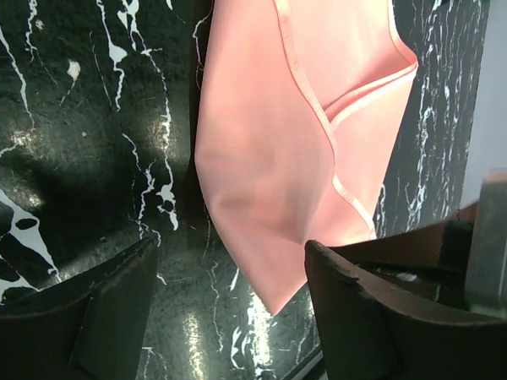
right of the claw: the pink napkin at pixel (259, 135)? (yes/no)
yes
What is the remaining forward travel for the fingers to reach the pink napkin? Answer in centimeters. Just the number.
7.3
